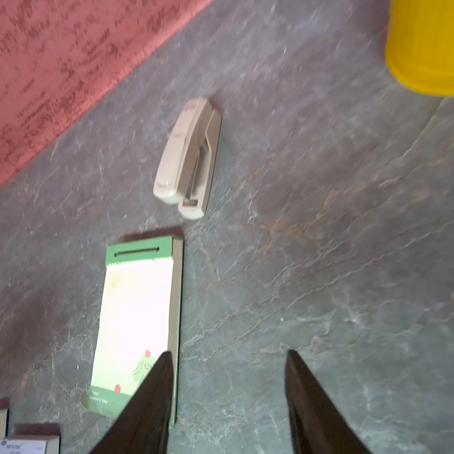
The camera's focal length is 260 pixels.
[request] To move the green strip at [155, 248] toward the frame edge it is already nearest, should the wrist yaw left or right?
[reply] right
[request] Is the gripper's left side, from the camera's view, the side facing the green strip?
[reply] yes
